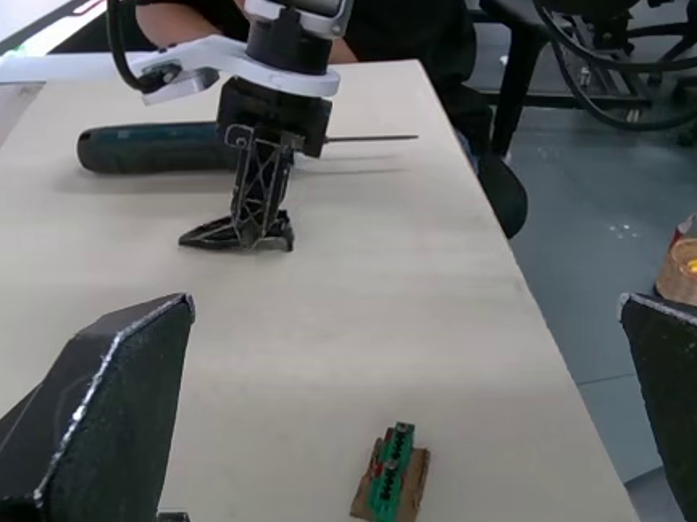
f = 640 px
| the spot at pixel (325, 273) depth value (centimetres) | 39.8 |
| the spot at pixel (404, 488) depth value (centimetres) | 27.2 |
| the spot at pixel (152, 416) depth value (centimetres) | 8.2 |
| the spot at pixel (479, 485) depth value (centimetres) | 27.7 |
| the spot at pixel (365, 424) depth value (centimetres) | 30.5 |
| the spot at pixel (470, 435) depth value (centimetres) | 29.7 |
